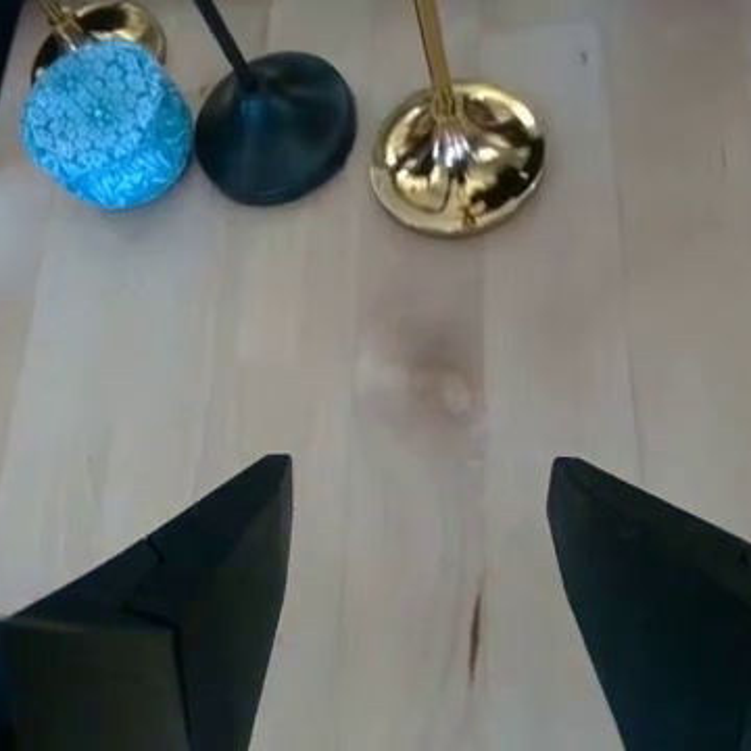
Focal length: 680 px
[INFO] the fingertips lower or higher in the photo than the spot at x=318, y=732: higher
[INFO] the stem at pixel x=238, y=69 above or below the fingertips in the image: above
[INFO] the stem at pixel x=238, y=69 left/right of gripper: left
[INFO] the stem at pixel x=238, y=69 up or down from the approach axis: up
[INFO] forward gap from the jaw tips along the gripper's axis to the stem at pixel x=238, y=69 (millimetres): 172
